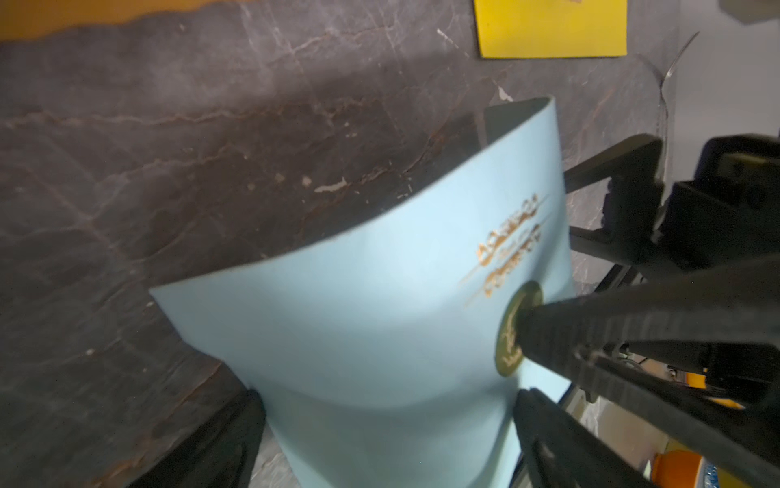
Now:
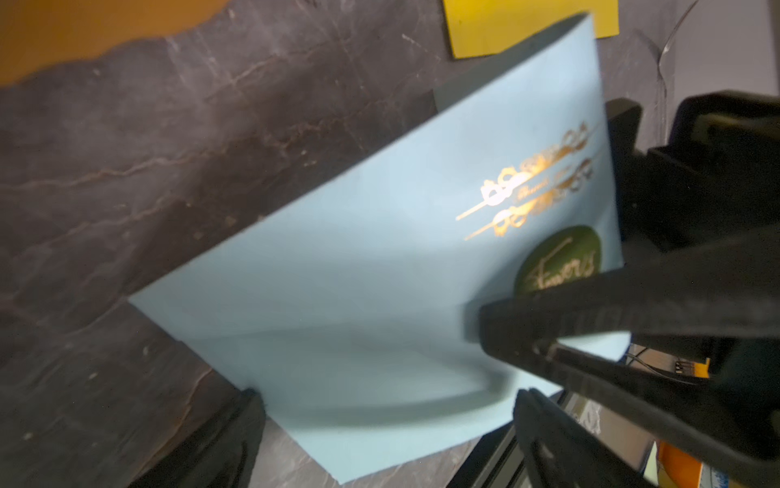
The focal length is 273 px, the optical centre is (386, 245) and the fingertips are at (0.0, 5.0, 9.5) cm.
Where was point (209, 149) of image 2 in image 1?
[267, 108]
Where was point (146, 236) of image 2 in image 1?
[207, 181]
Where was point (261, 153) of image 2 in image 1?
[310, 120]
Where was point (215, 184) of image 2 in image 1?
[269, 142]
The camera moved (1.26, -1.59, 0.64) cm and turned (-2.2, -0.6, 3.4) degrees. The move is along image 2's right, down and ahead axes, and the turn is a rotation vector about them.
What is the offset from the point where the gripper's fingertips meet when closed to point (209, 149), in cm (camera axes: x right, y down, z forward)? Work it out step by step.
In image 1: (267, 108)
Lens distortion: small
With the camera's turn undone = (267, 108) rotated by (2.2, 0.6, -3.4) degrees = (260, 103)
Parallax in x = 260 − 209 = 51 px
Pixels from centre = 260 − 386 = -126 px
Depth = (focal length × move right − pixels from centre × move ahead) / parallax = (273 × 1.26 − (-126) × 0.64) / 51 = (343.98 − (-80.64)) / 51 = 424.62 / 51 = 8.3 cm
Right of the camera = (x − centre x) × depth / focal length = (209 − 386) × 8.3 / 273 = -5.4 cm
Down from the camera = (y − centre y) × depth / focal length = (149 − 245) × 8.3 / 273 = -2.9 cm
Offset = (right, down, depth) − fingertips = (-5.4, -2.9, 8.3) − (0.0, 5.0, 9.5) = (-5.4, -7.9, -1.2) cm
Is that point where the fingertips would close? no
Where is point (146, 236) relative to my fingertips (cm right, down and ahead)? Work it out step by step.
In image 1: (207, 181)
Lens distortion: small
With the camera's turn undone = (207, 181) rotated by (2.2, 0.6, -3.4) degrees = (206, 181)
Parallax in x = 206 − 146 = 60 px
Pixels from centre = 206 − 386 = -180 px
Depth = (focal length × move right − pixels from centre × move ahead) / parallax = (273 × 1.26 − (-180) × 0.64) / 60 = (343.98 − (-115.2)) / 60 = 459.18 / 60 = 7.7 cm
Right of the camera = (x − centre x) × depth / focal length = (146 − 386) × 7.7 / 273 = -6.8 cm
Down from the camera = (y − centre y) × depth / focal length = (236 − 245) × 7.7 / 273 = -0.3 cm
Offset = (right, down, depth) − fingertips = (-6.8, -0.3, 7.7) − (0.0, 5.0, 9.5) = (-6.8, -5.3, -1.8) cm
Is that point where the fingertips would close? no
